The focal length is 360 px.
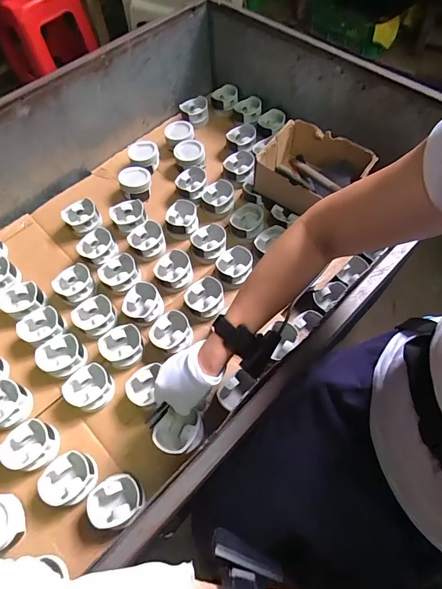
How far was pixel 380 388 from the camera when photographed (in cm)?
45.6

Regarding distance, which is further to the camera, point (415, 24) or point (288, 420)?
point (415, 24)

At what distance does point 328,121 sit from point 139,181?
463mm

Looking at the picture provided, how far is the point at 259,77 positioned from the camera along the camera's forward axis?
0.91 meters

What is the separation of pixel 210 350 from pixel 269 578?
24.9cm

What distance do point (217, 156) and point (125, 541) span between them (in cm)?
84.8

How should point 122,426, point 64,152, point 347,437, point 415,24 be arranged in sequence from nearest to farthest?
1. point 347,437
2. point 122,426
3. point 64,152
4. point 415,24

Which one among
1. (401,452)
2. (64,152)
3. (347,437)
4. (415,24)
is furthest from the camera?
(415,24)

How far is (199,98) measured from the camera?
97.9cm

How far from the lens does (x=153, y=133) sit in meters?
1.00

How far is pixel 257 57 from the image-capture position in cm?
86.7

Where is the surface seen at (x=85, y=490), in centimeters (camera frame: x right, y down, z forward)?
(-21.1, 30.4, 55.9)

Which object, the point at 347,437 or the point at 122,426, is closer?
the point at 347,437

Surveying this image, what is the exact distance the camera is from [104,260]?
0.77 meters

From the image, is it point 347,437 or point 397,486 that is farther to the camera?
point 347,437

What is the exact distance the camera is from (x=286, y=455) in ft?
1.58

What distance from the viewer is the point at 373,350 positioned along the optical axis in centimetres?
50.5

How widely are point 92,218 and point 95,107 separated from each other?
0.29 m

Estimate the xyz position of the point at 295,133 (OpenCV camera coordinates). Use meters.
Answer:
(0.166, -0.358, 0.797)

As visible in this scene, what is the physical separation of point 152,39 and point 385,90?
547 millimetres

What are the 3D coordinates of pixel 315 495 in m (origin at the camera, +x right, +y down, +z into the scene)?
(0.119, 0.252, 0.451)

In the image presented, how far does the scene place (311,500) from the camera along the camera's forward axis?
44.7 cm

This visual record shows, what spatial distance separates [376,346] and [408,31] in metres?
1.67
